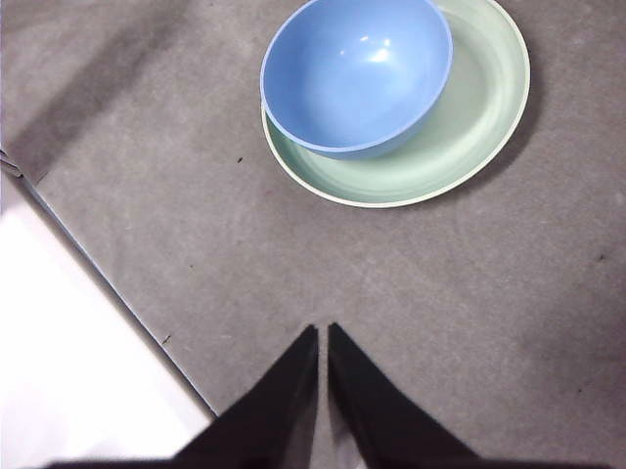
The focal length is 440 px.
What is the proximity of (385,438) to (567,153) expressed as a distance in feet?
0.972

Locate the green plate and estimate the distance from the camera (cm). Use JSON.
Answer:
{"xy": [469, 127], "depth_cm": 32.1}

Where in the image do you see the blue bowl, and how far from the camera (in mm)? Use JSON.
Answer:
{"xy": [358, 73], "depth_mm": 359}

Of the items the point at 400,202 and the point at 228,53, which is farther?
the point at 228,53

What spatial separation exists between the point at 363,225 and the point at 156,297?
6.93 inches

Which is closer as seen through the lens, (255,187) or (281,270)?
(281,270)

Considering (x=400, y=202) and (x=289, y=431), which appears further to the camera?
(x=400, y=202)

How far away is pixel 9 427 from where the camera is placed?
35.3cm

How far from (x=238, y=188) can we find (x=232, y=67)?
0.121 metres

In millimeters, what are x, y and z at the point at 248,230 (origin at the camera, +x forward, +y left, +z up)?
(353, 58, 2)

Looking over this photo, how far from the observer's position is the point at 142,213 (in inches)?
15.08

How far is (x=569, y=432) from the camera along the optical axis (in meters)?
0.259

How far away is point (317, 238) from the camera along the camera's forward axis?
33.6 cm

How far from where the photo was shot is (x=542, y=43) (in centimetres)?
33.5

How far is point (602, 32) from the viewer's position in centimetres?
32.5

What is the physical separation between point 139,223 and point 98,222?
42 mm

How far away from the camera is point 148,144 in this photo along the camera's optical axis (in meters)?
0.404

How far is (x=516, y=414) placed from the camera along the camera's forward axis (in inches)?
10.55

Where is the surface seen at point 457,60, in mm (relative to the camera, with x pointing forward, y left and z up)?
(348, -107, 136)
